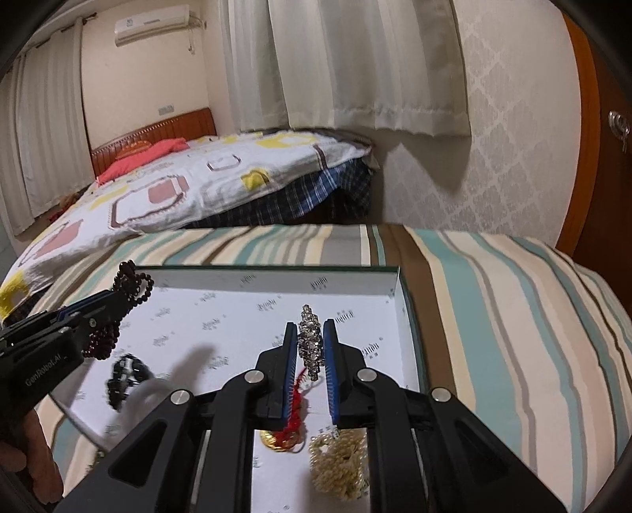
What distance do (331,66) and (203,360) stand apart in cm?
88.9

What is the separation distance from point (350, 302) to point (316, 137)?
83.9 cm

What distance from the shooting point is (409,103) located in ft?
1.727

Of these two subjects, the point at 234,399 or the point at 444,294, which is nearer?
the point at 234,399

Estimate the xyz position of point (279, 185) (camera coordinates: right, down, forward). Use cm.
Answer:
(-8.8, -25.6, 69.4)

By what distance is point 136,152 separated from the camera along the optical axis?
1543 millimetres

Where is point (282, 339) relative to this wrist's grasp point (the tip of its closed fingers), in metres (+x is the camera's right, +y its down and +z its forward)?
(-0.024, 0.023, 0.074)

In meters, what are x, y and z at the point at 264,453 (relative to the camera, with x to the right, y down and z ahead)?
(-0.029, 0.121, 0.125)

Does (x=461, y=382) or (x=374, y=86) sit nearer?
(x=461, y=382)

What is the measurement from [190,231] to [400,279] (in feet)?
1.363

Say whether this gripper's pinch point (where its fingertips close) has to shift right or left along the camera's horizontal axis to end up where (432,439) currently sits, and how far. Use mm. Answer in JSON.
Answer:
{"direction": "right", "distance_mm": 37}

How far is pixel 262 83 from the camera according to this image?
3.091 ft

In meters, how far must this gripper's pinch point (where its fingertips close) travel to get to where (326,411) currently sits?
0.065

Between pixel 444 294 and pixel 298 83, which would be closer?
pixel 444 294

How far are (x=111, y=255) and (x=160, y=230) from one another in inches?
6.59

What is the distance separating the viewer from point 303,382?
16.9 centimetres

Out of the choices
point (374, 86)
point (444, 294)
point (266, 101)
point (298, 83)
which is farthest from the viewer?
point (266, 101)

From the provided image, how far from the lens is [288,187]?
73.8cm

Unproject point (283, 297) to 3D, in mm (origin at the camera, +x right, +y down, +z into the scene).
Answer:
(-25, 27, 243)

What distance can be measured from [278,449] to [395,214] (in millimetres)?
915

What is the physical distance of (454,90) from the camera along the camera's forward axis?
42.3cm

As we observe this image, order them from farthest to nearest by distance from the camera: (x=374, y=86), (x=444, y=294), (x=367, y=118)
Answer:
(x=367, y=118)
(x=374, y=86)
(x=444, y=294)

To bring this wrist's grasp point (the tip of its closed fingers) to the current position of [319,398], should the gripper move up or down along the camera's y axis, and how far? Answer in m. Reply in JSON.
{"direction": "down", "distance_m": 0.055}

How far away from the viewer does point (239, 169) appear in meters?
0.680

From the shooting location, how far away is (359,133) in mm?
823

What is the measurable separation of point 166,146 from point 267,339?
2.175m

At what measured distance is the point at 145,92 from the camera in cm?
154.5
